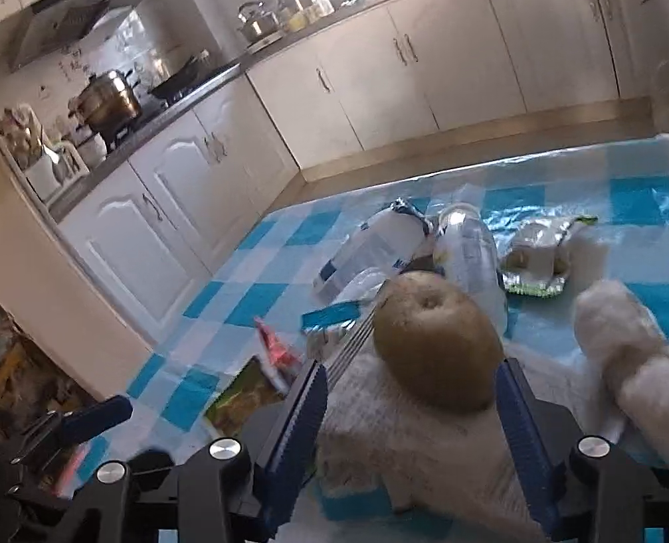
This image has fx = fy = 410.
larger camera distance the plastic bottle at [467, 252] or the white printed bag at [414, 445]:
plastic bottle
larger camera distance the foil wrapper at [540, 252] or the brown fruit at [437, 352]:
foil wrapper
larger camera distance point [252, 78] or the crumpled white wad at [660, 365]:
point [252, 78]
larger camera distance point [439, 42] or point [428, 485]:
point [439, 42]
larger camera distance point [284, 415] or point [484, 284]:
point [484, 284]
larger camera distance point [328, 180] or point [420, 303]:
point [328, 180]
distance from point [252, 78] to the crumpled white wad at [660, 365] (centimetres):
215.2
